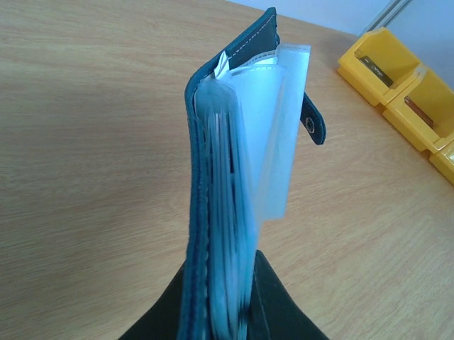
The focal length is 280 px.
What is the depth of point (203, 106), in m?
0.084
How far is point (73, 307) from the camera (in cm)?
16.8
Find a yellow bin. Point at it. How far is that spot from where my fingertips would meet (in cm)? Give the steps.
Where the fingertips would meet: at (226, 266), depth ≈ 9.5 cm
Yellow bin: at (379, 66), depth ≈ 62.2 cm
Ahead = object depth − fingertip depth = 62.2 − 9.5 = 52.7 cm
Right of the fingertips ≈ 34.8 cm
Down from the fingertips ≈ -26.2 cm
Total distance = √(ahead² + right² + down²) = √(52.7² + 34.8² + (-26.2)²) = 68.4 cm
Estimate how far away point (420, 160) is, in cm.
50.7
